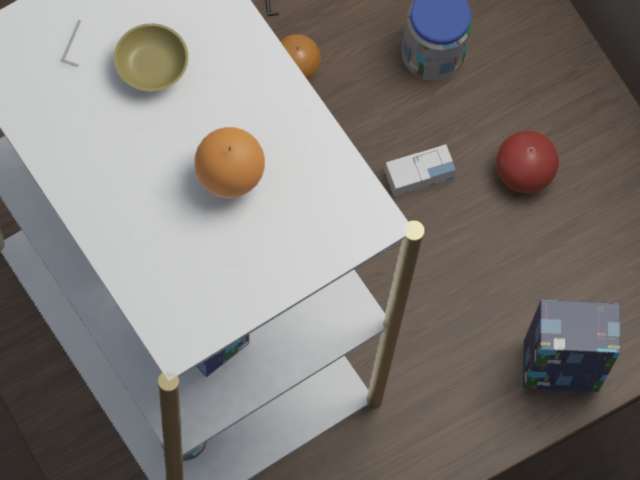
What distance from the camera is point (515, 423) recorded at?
2949mm

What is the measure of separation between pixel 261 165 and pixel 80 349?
2.311 feet

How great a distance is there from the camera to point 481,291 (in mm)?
3009

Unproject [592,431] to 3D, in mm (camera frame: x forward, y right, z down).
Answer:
(3872, 459, 322)

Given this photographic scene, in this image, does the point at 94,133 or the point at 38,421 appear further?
the point at 38,421

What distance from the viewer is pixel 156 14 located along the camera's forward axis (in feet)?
7.973

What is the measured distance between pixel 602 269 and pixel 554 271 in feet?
0.209

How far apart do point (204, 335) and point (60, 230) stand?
1.381 feet

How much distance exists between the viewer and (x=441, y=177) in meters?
3.040

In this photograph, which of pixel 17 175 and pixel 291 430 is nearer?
pixel 17 175

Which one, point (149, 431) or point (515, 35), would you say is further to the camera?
point (515, 35)

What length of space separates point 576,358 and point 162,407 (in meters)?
0.677

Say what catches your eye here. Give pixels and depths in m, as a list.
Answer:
- bowl (151, 57): 2.408 m

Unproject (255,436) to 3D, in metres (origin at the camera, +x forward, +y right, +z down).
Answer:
(2.919, -0.082, 0.249)

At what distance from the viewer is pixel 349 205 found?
7.760 feet

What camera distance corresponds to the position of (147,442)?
2910 millimetres

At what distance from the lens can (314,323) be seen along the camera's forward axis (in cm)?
264.7

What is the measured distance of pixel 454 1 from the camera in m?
3.013
